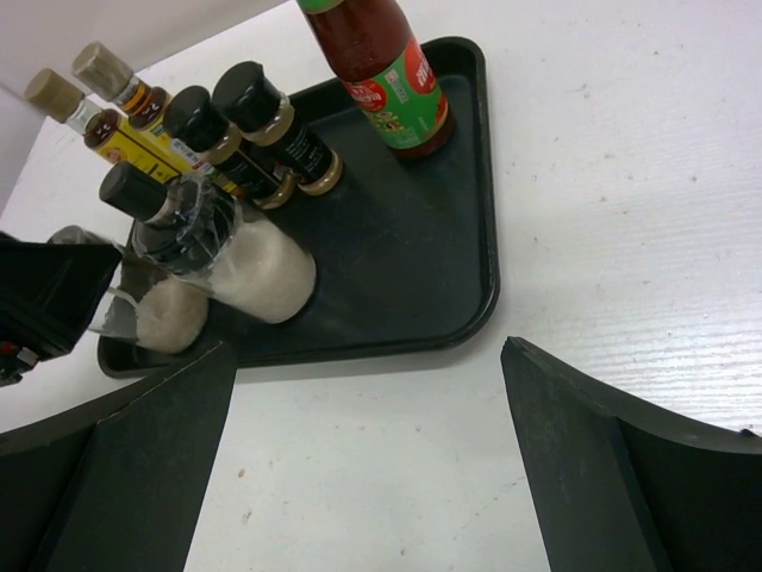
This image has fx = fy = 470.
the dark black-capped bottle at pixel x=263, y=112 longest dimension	0.108 metres.
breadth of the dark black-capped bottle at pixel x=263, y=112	0.034 metres.
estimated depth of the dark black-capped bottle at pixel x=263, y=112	0.302 metres.
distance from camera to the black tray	0.323 metres.
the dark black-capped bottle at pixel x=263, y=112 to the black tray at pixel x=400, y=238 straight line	0.122 metres.
